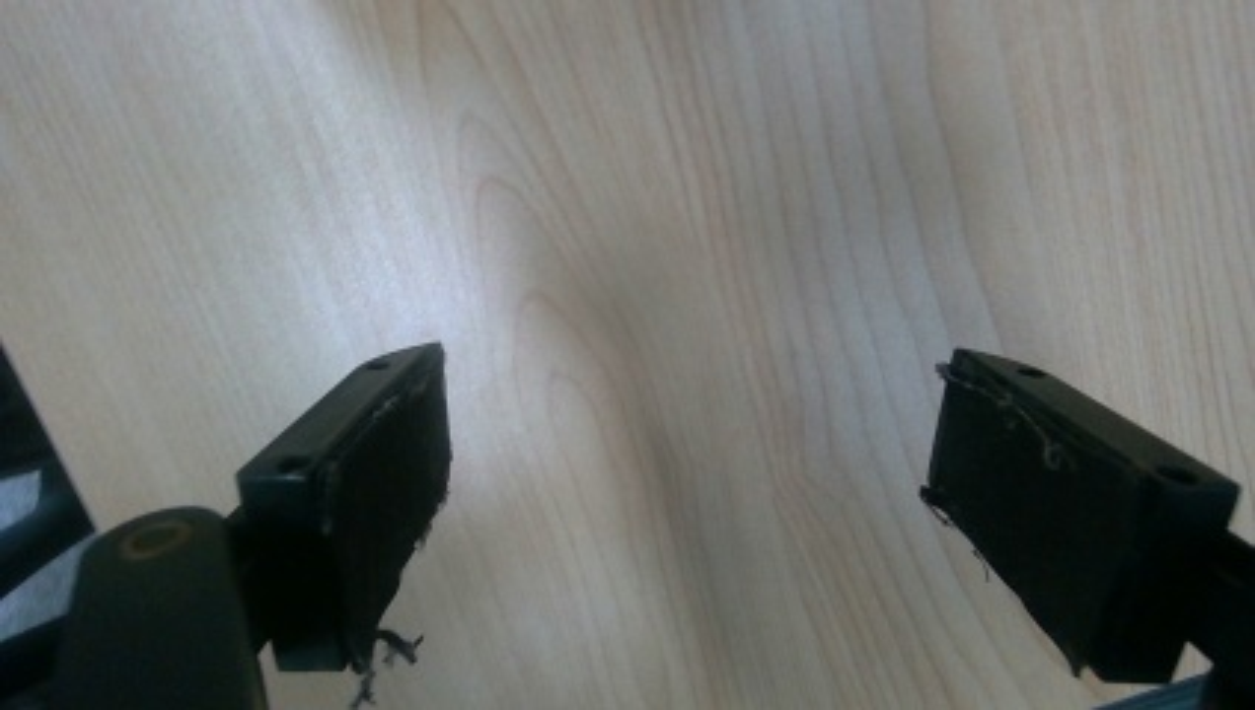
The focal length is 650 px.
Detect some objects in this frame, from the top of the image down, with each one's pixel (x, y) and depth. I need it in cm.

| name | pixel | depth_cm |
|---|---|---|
| black plastic object | [332, 513] | 8.2 |
| black plastic object | [1108, 533] | 8.3 |
| black plastic object | [155, 619] | 6.5 |

